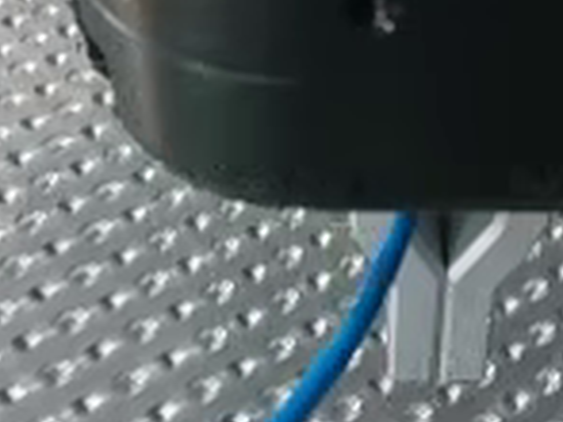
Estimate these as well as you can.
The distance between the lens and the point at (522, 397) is 0.332 m.
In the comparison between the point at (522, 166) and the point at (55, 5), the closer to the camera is the point at (522, 166).
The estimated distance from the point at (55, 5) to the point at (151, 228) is 0.134 m.
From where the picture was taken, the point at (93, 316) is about 0.337 m away.
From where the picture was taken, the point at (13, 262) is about 0.352 m away.
